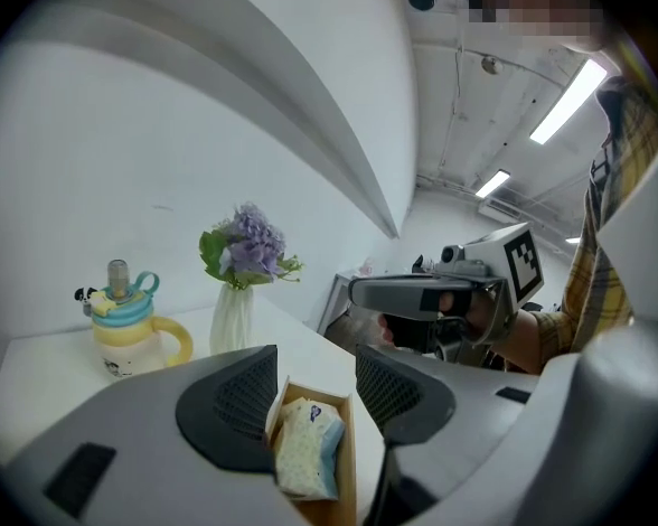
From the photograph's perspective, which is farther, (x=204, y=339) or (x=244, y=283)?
(x=204, y=339)

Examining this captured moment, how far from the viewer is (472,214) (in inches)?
129.21

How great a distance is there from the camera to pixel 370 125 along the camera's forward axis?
2.117ft

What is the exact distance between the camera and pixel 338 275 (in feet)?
5.29

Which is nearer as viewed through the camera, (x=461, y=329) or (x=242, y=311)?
(x=461, y=329)

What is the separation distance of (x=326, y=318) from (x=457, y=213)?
390.0cm

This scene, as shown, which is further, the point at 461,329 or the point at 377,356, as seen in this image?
the point at 461,329

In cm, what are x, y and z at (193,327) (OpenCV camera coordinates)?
(-34.8, 16.6, 34.3)

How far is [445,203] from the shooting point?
137.68 inches

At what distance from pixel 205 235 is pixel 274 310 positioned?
538 mm

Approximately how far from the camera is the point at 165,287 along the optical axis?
12.48 inches

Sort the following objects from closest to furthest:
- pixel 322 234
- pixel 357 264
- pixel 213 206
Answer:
pixel 213 206, pixel 322 234, pixel 357 264

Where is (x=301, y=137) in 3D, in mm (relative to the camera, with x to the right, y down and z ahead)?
(-99, -477, 547)

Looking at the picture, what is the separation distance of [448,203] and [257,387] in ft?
15.44

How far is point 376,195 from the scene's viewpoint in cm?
133.8

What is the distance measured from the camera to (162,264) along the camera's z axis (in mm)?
302

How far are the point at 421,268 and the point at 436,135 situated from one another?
7.033 ft

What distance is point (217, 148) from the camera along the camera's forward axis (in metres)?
0.33

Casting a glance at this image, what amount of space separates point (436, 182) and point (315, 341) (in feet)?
14.10

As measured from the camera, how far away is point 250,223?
6.83 inches

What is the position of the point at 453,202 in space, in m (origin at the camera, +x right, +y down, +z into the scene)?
(2.990, -1.458, 3.431)

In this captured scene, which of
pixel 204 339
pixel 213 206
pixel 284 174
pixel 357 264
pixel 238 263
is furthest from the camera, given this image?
pixel 357 264

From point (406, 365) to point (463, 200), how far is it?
4852mm
